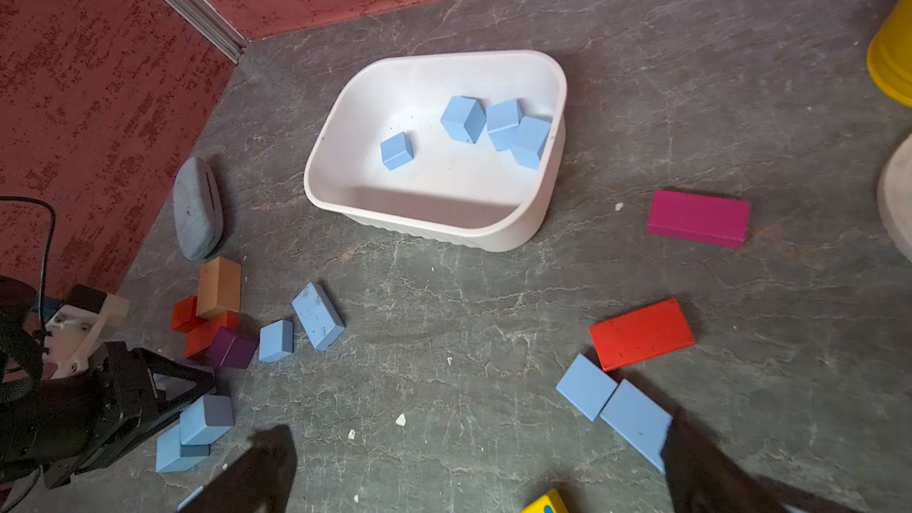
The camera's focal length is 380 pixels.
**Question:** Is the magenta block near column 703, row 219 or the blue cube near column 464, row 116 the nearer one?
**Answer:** The magenta block

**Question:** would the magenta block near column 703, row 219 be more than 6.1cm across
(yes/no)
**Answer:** No

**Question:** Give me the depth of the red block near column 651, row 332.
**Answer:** 25.2cm

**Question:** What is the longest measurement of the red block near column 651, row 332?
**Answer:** 6.0cm

